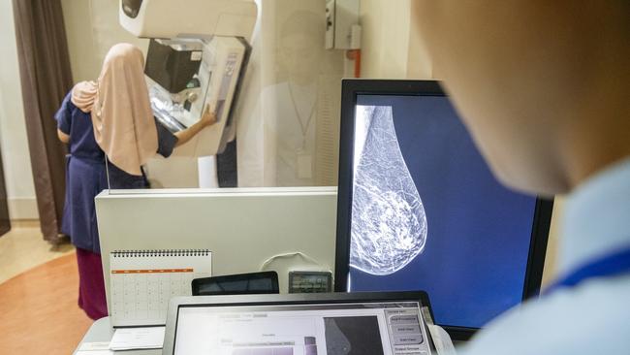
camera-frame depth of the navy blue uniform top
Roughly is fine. around 3.0 meters
